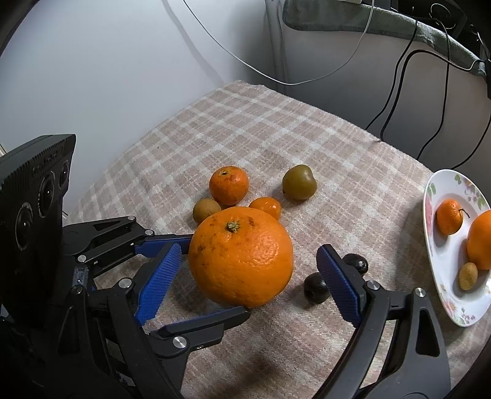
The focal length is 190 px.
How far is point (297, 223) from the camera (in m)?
0.166
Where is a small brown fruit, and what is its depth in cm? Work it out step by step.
Location: (205, 207)
Edges: (192, 216), (215, 201)
Span in pixels = sqrt((215 - 192)^2 + (216 - 201)^2) = 27 px
Physical span: about 2.6 cm
Distance from the camera = focal length * physical span / span in pixels = 190 * 2.6 / 27 = 18.3 cm
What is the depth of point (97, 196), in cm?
23.0
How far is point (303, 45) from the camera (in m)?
0.314
